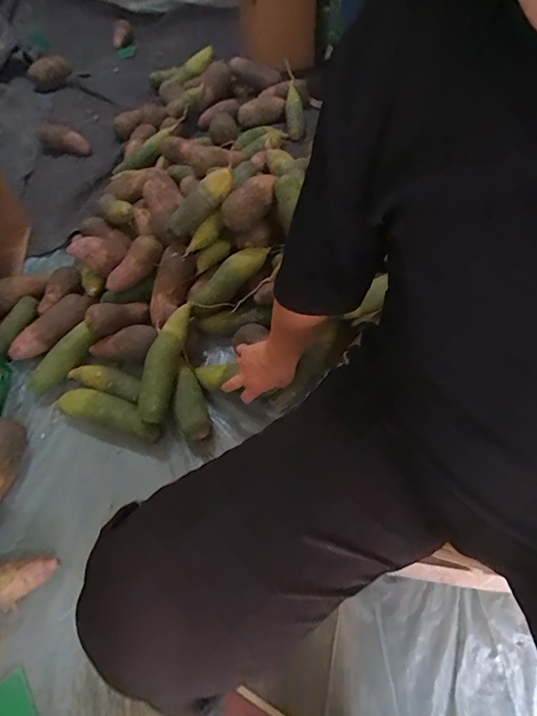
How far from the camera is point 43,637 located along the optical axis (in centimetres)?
60.8

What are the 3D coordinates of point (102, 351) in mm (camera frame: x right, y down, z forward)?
(-328, -13, 846)

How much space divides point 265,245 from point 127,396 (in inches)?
15.85

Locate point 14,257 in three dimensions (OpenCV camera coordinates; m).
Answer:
(-0.650, -0.258, 1.092)

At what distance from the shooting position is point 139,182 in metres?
1.056

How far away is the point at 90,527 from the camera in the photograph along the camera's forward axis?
68.7 cm

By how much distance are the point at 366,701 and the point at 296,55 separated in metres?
1.908

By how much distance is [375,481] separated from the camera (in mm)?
363

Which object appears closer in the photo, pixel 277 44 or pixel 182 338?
pixel 182 338

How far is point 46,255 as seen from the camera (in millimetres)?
1050

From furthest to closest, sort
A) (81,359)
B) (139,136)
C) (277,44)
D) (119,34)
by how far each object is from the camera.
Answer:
(119,34) → (277,44) → (139,136) → (81,359)

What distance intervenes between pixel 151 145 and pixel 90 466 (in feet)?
2.982

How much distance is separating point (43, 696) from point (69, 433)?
15.13 inches

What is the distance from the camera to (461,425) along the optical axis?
1.114 ft

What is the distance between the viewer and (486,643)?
57.8 centimetres

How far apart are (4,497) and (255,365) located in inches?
19.11

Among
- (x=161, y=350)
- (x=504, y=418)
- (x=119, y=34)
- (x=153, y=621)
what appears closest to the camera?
(x=153, y=621)

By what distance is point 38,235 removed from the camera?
1052 mm

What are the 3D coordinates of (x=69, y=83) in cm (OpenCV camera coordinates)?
(-71.9, -99.5, 154.3)

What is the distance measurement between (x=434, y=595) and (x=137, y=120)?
139.5 centimetres

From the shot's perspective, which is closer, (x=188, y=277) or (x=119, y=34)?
(x=188, y=277)

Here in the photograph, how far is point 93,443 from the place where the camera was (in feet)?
2.543

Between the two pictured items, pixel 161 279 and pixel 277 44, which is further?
pixel 277 44
